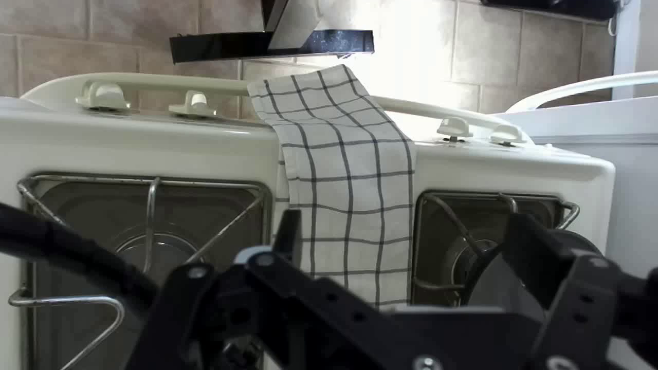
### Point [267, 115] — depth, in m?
Close to 0.455 meters.

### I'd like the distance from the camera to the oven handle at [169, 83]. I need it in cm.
The oven handle at [169, 83] sits about 43.6 centimeters away.

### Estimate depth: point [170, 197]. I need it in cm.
36.4 centimeters or so.

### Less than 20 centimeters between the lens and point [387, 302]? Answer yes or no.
No.

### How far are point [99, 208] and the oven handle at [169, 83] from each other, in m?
Close to 0.167 meters.

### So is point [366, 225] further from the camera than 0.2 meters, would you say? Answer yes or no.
Yes.

